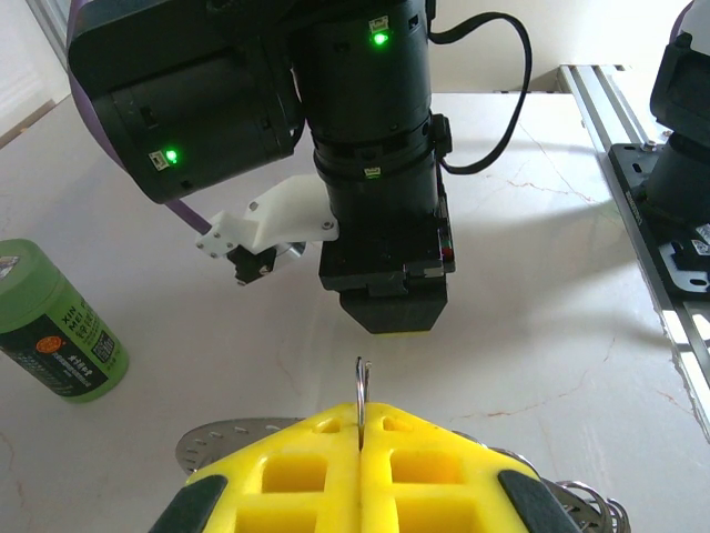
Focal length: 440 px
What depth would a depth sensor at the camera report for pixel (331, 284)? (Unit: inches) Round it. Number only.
8

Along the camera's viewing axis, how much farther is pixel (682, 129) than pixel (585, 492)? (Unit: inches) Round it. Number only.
3

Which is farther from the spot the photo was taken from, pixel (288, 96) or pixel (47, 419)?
pixel (47, 419)

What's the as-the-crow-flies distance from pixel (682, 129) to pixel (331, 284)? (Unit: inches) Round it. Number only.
11

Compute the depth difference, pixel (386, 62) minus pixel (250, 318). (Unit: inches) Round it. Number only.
-7

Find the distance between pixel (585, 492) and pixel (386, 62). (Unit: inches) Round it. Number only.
9

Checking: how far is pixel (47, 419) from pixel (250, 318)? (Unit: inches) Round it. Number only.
6

